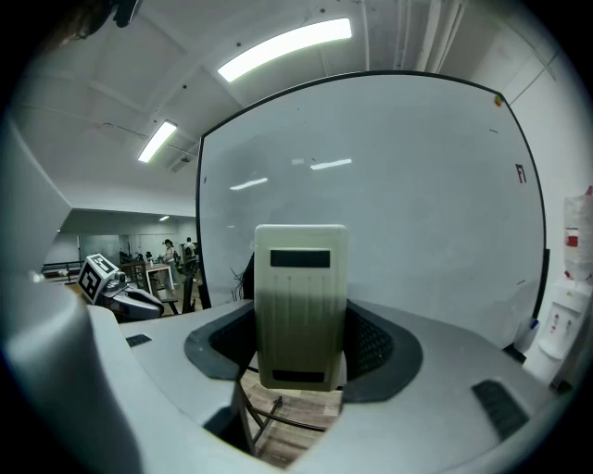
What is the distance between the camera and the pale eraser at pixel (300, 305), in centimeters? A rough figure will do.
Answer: 8 cm
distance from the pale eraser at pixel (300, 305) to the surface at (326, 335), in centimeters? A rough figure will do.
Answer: 3 cm
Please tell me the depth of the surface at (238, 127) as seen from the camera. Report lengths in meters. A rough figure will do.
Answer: 0.38 m
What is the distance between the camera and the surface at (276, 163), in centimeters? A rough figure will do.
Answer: 34 cm
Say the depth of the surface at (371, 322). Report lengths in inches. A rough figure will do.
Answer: 2 in
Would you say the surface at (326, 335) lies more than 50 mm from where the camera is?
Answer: yes
